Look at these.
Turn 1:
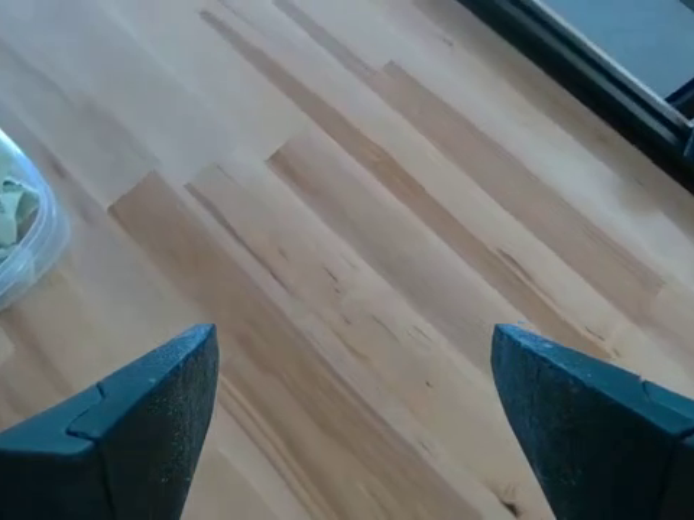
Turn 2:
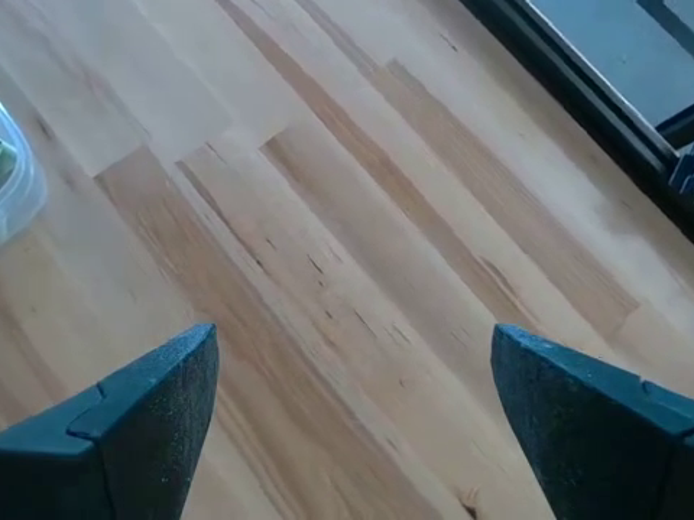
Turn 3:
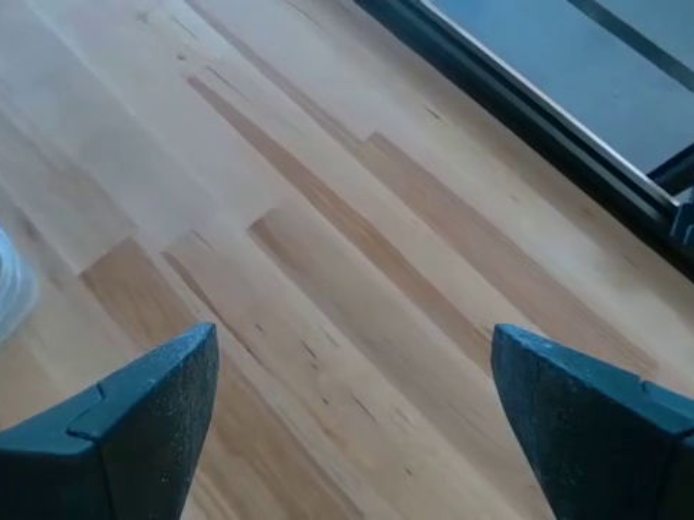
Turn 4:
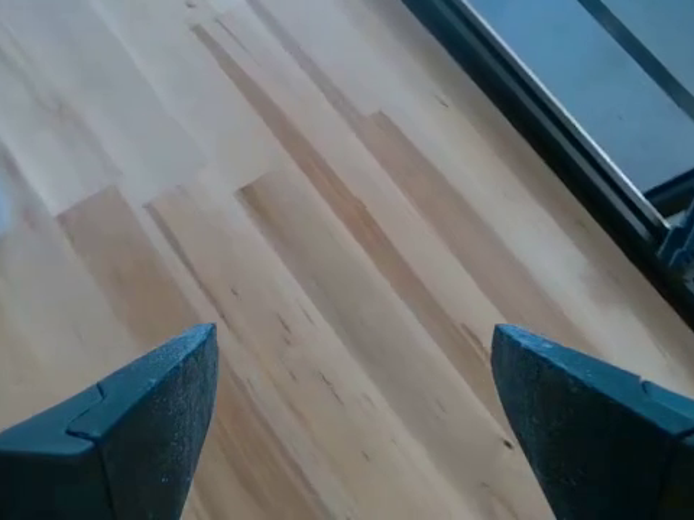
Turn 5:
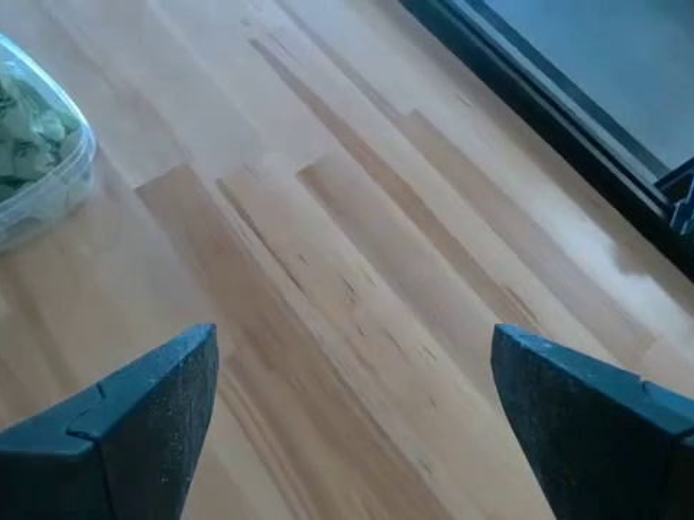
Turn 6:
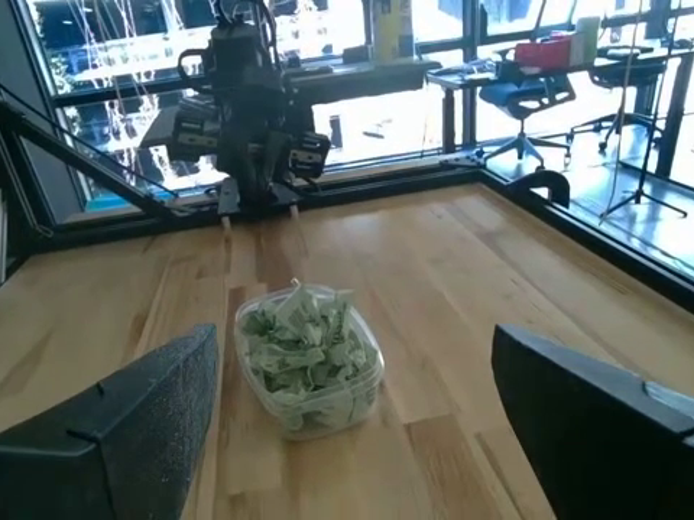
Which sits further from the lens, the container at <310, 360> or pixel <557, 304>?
pixel <557, 304>
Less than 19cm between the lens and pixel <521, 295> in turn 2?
no
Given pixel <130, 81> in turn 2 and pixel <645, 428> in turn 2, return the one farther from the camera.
pixel <130, 81> in turn 2
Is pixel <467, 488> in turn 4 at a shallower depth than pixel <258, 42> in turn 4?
yes
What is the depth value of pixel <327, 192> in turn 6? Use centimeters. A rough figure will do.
76cm
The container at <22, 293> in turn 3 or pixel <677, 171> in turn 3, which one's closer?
the container at <22, 293> in turn 3
